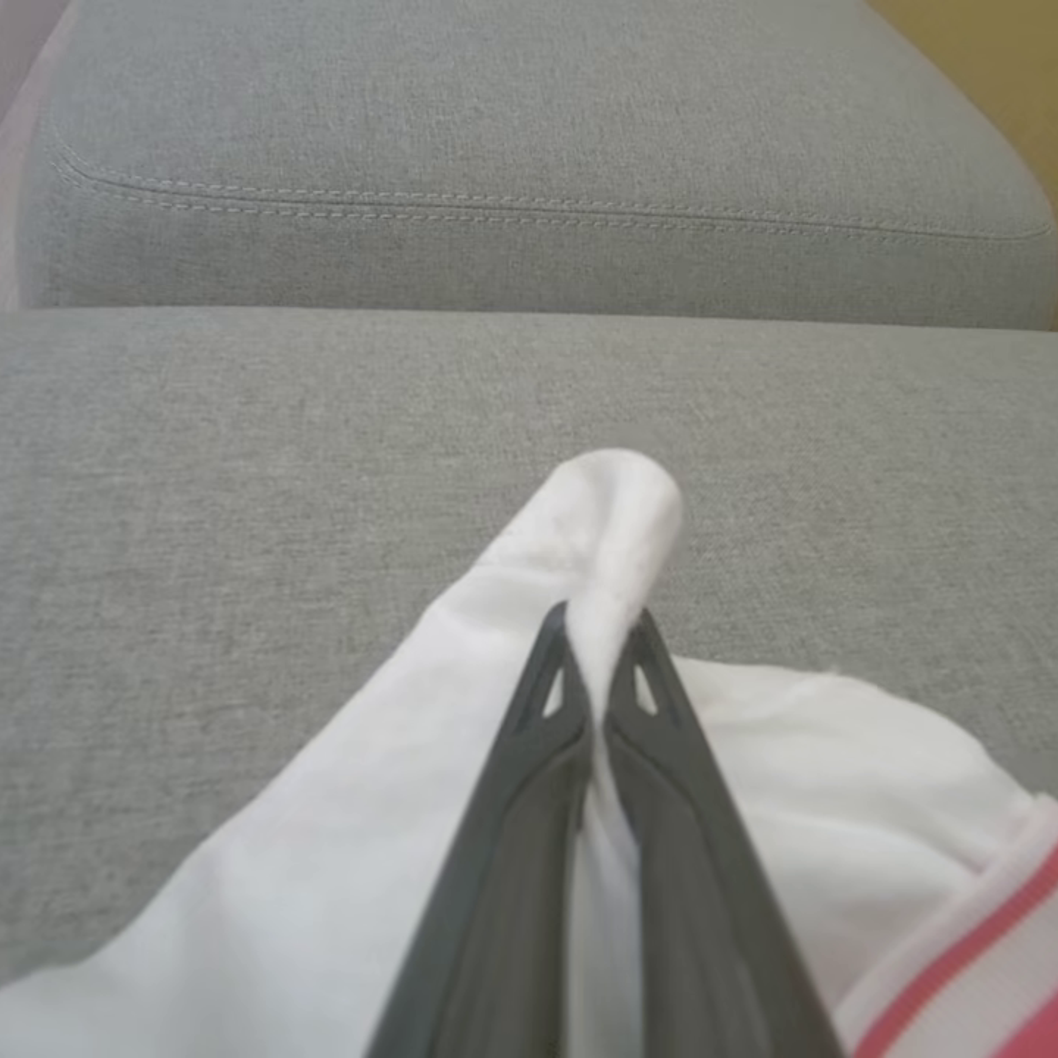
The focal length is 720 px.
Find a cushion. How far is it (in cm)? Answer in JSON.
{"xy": [553, 156], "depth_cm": 31.1}
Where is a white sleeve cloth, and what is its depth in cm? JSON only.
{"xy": [272, 891], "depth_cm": 9.4}
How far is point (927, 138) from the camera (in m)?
0.39
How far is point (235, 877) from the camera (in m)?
0.10
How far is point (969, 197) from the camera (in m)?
0.38
